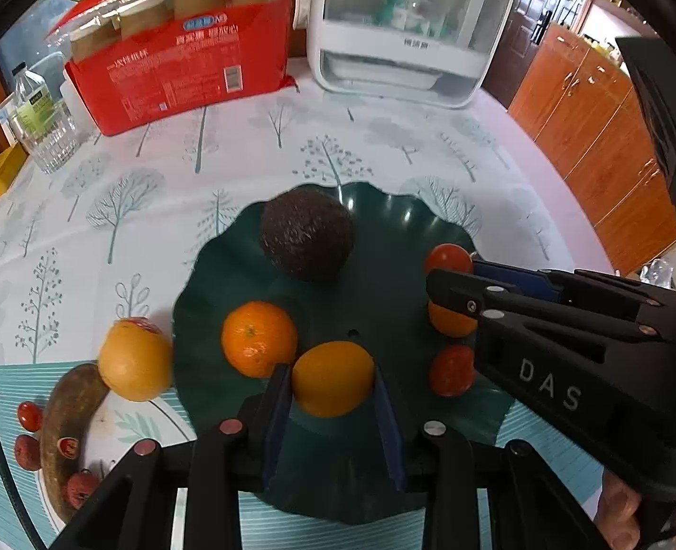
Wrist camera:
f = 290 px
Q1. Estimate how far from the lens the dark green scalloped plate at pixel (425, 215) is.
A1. approx. 23.2 centimeters

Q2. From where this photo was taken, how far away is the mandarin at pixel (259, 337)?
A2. approx. 15.4 centimeters

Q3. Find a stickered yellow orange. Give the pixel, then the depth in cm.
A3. (135, 359), 13.3 centimeters

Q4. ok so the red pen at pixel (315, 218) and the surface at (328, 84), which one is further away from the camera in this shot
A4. not visible

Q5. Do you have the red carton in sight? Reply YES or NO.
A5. YES

